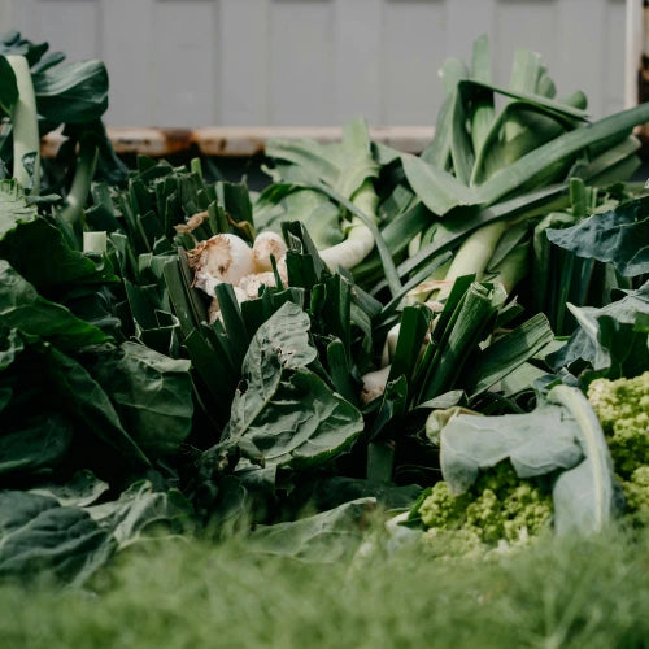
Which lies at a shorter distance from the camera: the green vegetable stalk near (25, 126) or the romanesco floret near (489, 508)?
The romanesco floret.
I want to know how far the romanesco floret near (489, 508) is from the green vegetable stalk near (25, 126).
Approx. 78 cm.
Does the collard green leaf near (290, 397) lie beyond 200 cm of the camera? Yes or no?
No.
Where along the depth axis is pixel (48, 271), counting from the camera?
Approx. 128 cm.
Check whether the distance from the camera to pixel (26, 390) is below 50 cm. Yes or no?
No.
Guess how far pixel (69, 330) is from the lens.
Approx. 123 cm.
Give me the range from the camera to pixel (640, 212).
Approx. 138 cm.
